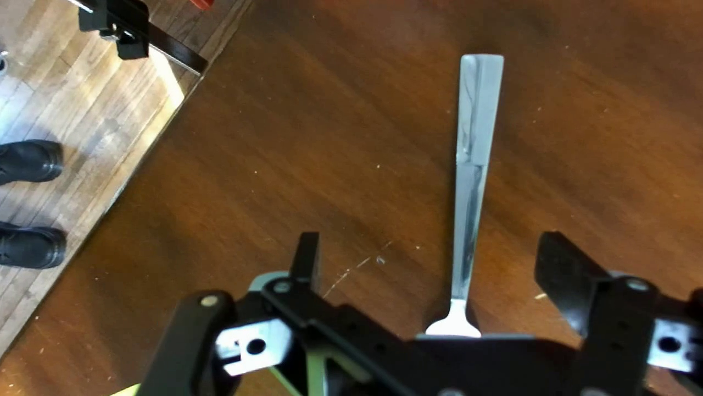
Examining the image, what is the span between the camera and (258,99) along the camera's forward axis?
20.9 cm

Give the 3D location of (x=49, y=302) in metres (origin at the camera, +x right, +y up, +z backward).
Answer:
(-0.180, -0.060, -0.238)

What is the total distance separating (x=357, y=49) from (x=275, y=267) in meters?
0.117

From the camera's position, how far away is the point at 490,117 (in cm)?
18.4

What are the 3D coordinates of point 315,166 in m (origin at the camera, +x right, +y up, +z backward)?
(-0.020, 0.017, -0.203)

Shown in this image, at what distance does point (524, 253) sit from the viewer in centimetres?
18.4

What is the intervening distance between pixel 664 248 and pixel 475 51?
0.118 metres

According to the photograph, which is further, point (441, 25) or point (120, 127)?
point (120, 127)

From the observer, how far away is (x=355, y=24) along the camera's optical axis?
19.7 cm

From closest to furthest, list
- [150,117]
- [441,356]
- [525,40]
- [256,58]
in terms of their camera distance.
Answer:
[441,356] → [525,40] → [256,58] → [150,117]

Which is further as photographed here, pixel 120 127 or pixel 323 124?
pixel 120 127

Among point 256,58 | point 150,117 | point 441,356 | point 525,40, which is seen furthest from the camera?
point 150,117

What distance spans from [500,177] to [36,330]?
27.6 cm

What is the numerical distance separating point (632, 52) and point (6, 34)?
1605 mm

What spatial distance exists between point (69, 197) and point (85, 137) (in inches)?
7.09

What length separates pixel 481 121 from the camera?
18.5cm

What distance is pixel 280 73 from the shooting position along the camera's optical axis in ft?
0.676

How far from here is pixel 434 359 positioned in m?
0.079

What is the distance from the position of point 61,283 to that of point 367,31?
224 mm

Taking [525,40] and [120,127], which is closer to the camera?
[525,40]

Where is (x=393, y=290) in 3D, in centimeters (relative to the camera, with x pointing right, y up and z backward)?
(1.9, -4.3, -19.6)

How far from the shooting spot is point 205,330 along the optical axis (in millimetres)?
95

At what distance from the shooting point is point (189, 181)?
0.218 meters
